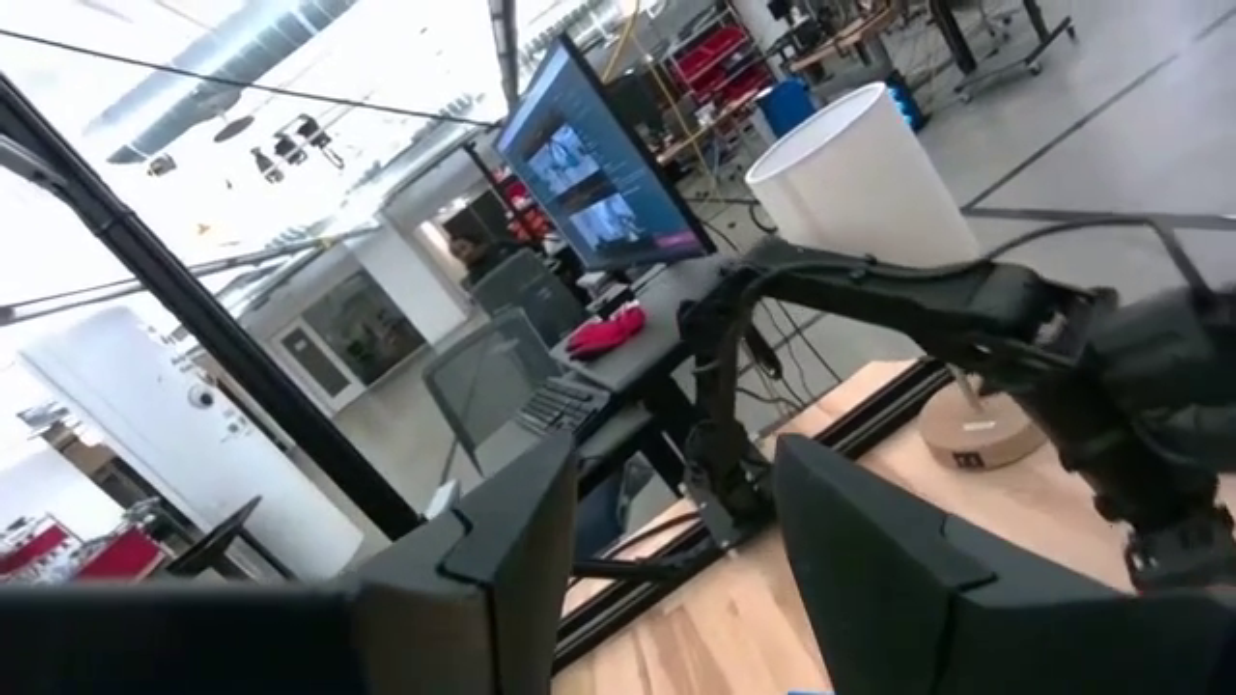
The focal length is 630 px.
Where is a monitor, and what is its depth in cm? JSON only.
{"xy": [572, 151], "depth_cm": 121.5}
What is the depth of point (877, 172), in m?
0.565
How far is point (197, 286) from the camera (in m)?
0.681
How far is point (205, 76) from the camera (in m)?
3.200
